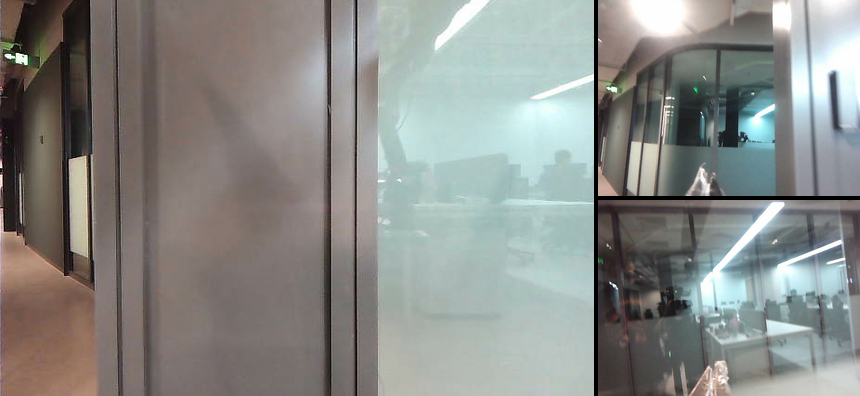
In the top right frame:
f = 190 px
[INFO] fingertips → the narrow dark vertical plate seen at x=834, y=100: 24.6 centimeters.
